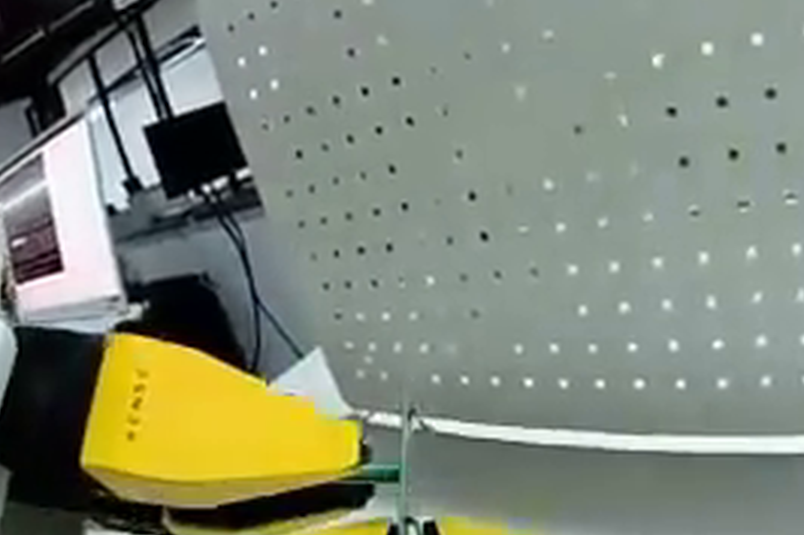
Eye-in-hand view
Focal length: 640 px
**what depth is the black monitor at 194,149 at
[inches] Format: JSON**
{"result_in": 112.9}

